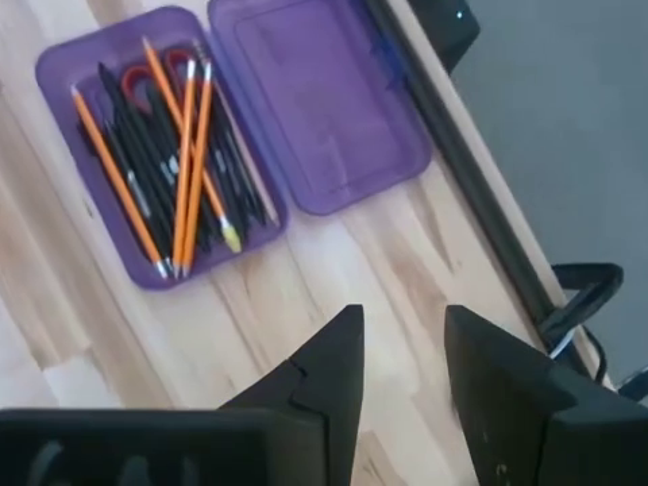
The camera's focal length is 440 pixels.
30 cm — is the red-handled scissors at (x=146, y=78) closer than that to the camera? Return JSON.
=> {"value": false}
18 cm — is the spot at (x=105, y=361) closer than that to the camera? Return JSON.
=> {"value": false}
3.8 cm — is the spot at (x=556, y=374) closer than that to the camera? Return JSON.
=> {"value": false}
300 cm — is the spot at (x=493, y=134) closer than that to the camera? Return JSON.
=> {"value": true}
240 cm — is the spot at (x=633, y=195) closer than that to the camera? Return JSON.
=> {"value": true}
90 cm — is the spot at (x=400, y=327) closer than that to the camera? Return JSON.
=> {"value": true}
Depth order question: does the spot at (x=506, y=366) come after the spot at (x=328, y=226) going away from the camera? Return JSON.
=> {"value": false}
